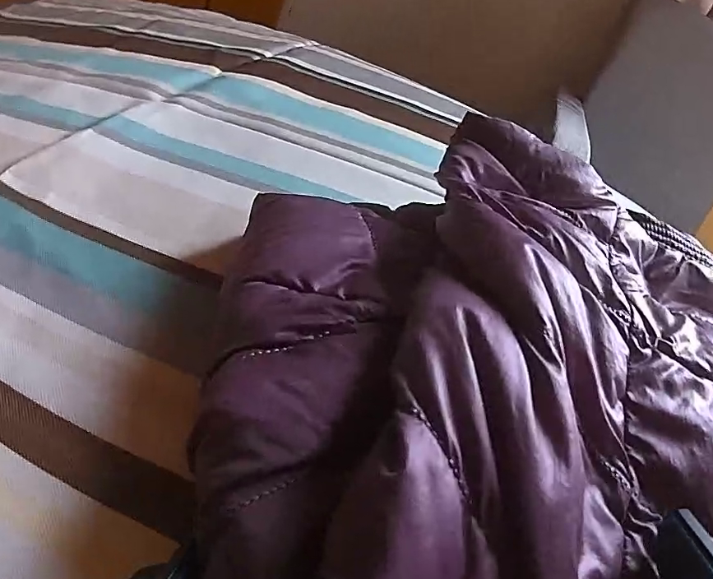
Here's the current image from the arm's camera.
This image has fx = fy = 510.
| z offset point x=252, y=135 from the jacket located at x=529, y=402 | 19.6 cm |
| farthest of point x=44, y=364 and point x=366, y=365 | point x=44, y=364 |
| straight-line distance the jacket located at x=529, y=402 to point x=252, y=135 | 25.1 cm |
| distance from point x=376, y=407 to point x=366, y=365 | 1.2 cm |
